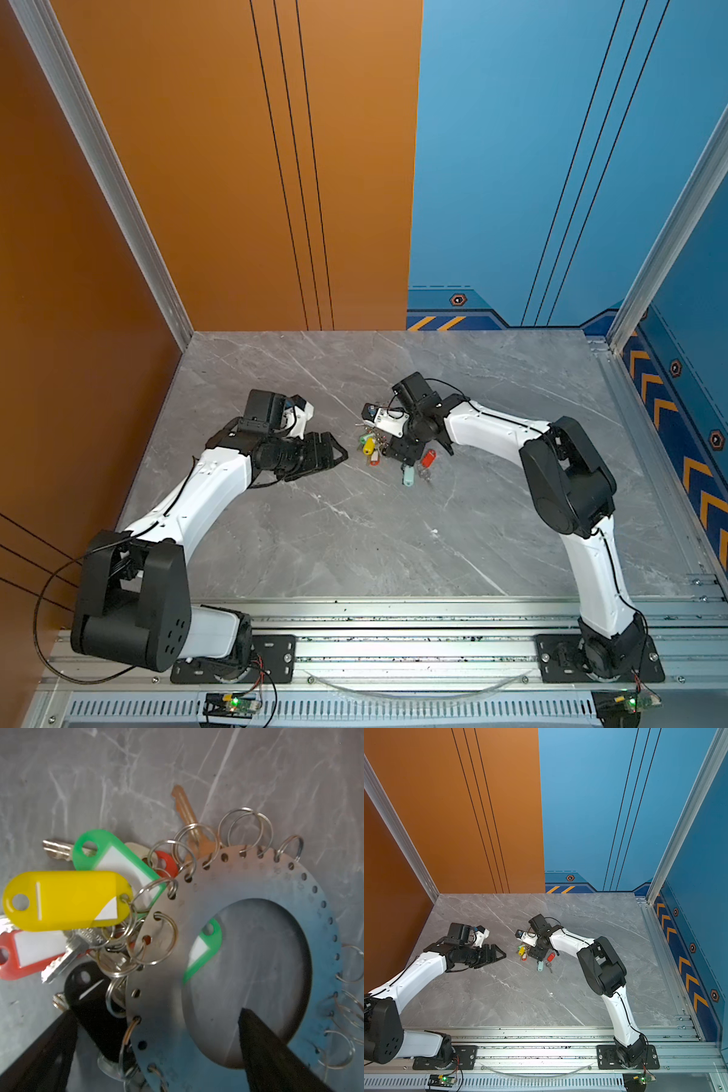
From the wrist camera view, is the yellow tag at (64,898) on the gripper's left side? yes
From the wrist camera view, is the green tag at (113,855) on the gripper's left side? yes
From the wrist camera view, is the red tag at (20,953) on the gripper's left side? yes
